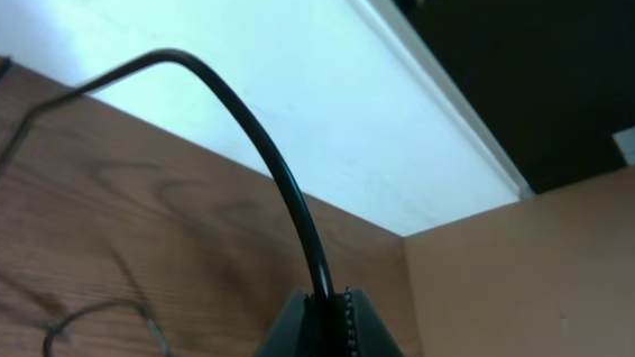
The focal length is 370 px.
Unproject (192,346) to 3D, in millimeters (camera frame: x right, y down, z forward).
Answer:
(-170, 229, 499)

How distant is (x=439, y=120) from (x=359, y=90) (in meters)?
0.167

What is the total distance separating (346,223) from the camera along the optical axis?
0.903 metres

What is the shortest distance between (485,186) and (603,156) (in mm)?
284

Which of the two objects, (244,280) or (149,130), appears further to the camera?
(244,280)

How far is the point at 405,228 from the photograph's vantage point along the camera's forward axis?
1.068 meters

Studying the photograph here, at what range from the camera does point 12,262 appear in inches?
15.14

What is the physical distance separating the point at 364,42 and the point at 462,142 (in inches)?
12.67

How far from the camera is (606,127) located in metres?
0.828

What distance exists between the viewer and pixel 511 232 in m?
0.917

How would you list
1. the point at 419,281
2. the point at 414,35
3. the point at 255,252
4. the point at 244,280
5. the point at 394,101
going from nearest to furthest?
the point at 414,35, the point at 394,101, the point at 244,280, the point at 255,252, the point at 419,281

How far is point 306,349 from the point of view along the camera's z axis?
0.243 feet

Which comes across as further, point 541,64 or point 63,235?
point 541,64

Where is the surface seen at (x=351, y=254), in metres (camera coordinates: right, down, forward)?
(0.084, 0.183, 0.880)

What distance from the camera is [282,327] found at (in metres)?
0.072

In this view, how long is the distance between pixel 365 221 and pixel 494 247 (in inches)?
13.46

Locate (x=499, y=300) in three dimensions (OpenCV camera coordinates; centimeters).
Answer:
(45.6, 30.4, 89.0)

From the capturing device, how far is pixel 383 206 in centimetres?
90.6

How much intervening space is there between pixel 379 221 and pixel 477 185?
0.905 ft

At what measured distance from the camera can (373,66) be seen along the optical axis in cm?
49.4

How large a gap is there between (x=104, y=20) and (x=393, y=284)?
860 mm

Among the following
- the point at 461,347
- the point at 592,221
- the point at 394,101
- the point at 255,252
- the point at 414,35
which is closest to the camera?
the point at 414,35

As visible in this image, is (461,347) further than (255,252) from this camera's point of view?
Yes
